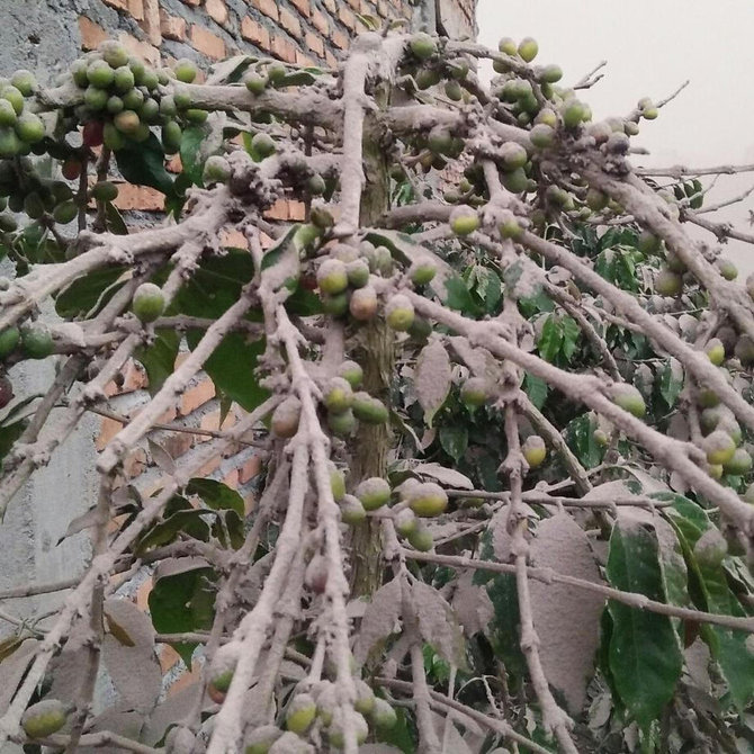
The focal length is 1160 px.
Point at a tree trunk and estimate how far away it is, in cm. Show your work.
Position in the image: (371, 385)
Opposite edges: (368, 132), (368, 594)
Apparent size = 594 - 132 = 462 px
Physical size ≈ 25.6 cm
Depth = focal length * physical size / apparent size = 1160 * 25.6 / 462 = 64.3 cm
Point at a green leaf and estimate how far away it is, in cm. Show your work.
Position in the image: (642, 628)
Opposite edges: (630, 527), (648, 725)
Apparent size = sqrt((648 - 630)^2 + (725 - 527)^2) = 199 px
Physical size ≈ 9.3 cm
Depth = focal length * physical size / apparent size = 1160 * 9.3 / 199 = 54.2 cm
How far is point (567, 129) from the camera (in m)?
0.601
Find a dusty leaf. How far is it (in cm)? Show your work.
Position in the image: (566, 608)
Opposite edges: (559, 513), (573, 711)
Apparent size = sqrt((573 - 559)^2 + (711 - 513)^2) = 198 px
Physical size ≈ 9.4 cm
Depth = focal length * physical size / apparent size = 1160 * 9.4 / 198 = 55.1 cm
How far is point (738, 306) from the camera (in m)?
0.534
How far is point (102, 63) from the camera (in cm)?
64.7
